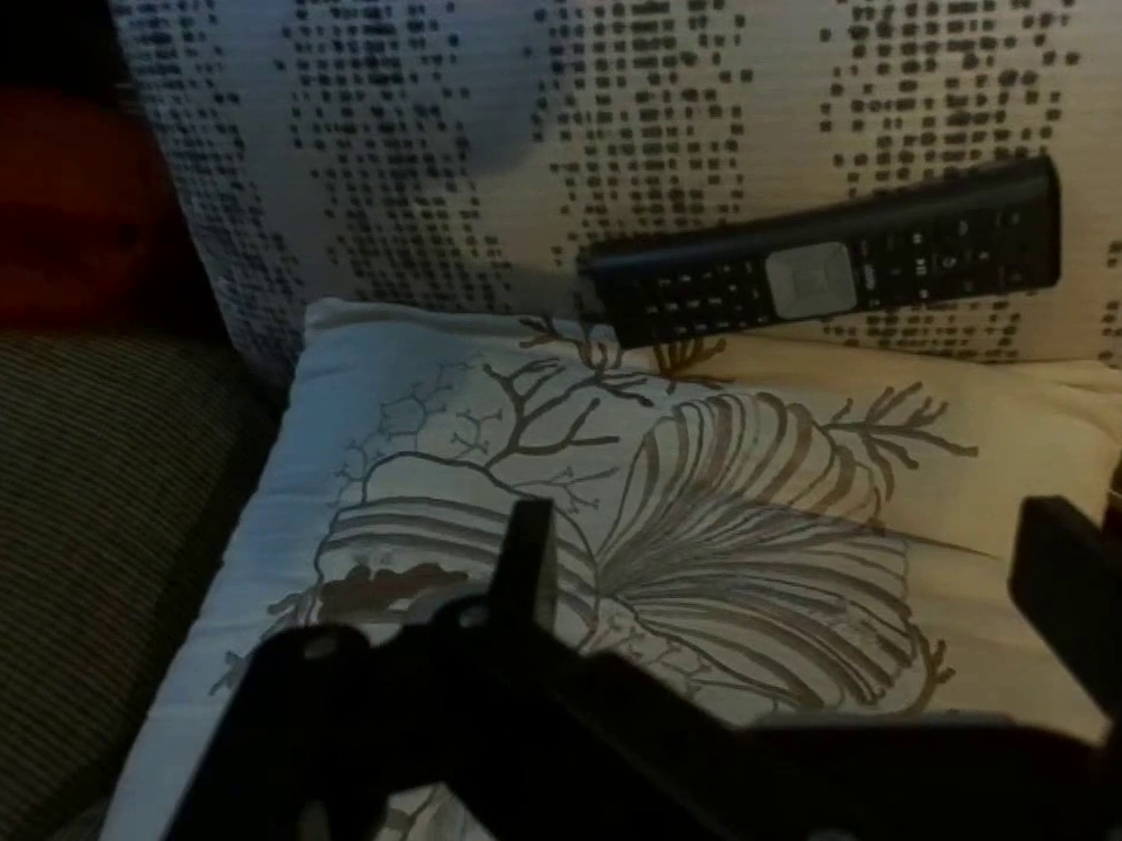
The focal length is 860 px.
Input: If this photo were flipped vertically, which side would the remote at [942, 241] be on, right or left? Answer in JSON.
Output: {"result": "right"}
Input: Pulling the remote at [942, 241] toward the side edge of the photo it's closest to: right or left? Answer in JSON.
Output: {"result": "right"}
